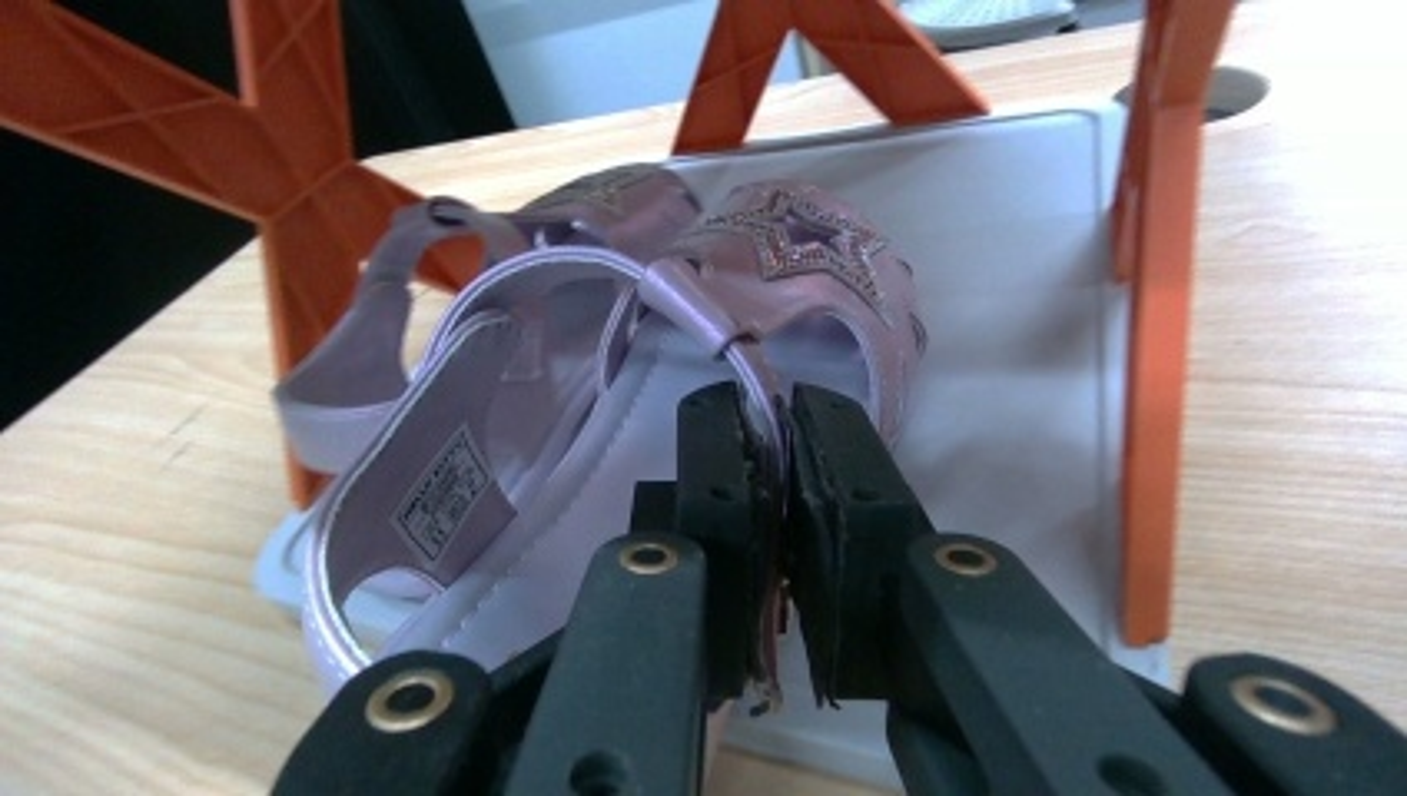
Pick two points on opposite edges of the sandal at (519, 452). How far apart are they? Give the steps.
True size ≈ 12.8 cm
Edge pixels: (305, 576), (883, 243)
Size in the image = √((883 − 305)² + (576 − 243)²) = 667 px
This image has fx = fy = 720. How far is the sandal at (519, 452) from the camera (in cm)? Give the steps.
Depth = focal length × true size ÷ size in the image = 720 × 12.8 ÷ 667 = 13.8 cm
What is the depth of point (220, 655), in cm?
21.2
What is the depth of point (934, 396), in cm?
18.9
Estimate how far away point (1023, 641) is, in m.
0.06
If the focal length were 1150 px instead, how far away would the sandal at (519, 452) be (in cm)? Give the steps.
Depth = focal length × true size ÷ size in the image = 1150 × 12.8 ÷ 667 = 22.1 cm
